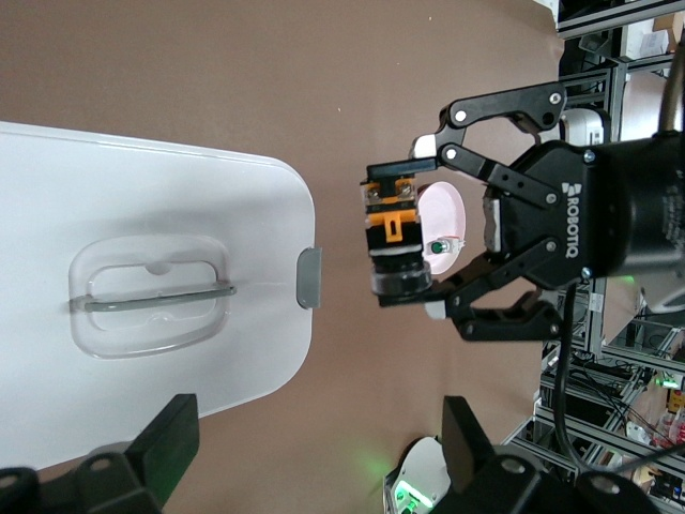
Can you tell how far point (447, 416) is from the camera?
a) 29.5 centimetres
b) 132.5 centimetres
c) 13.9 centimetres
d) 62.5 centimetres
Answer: c) 13.9 centimetres
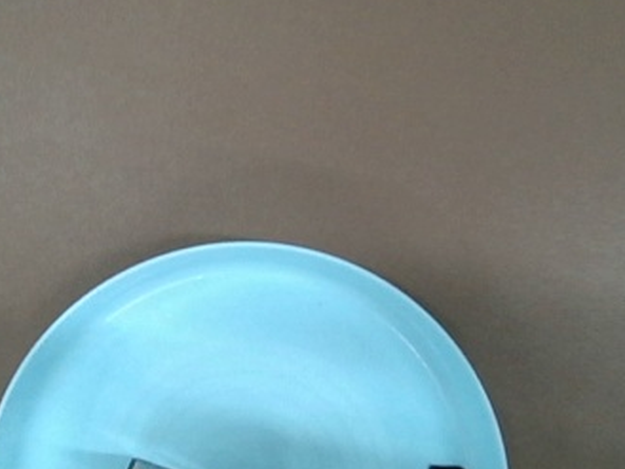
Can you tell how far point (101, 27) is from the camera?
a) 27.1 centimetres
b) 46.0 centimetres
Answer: a) 27.1 centimetres
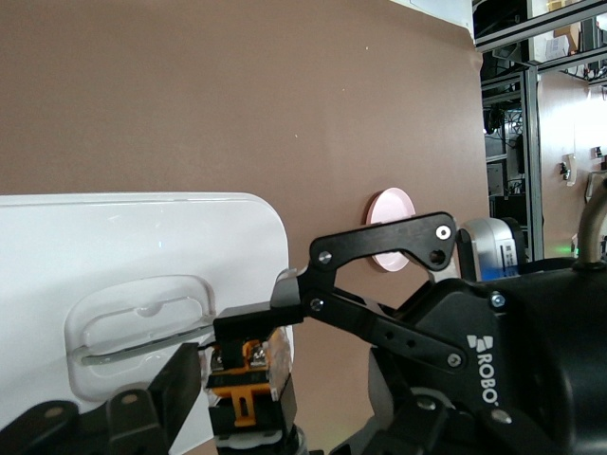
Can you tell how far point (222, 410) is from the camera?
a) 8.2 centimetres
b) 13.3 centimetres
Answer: b) 13.3 centimetres
